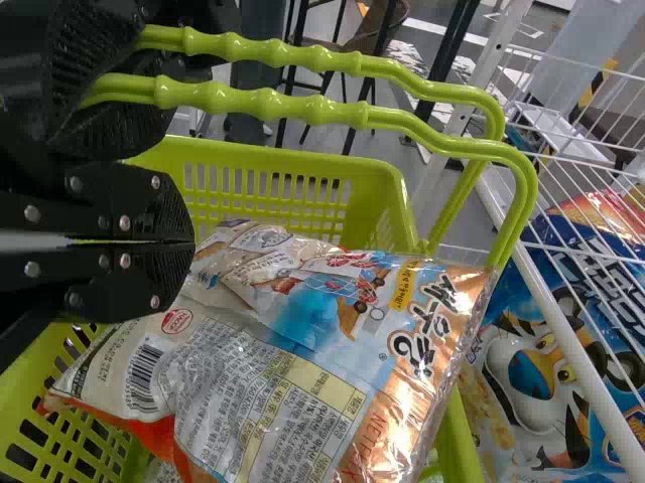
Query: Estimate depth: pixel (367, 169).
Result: 39.6 centimetres
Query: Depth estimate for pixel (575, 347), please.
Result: 23.7 centimetres
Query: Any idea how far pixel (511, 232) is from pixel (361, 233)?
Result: 23.9 centimetres
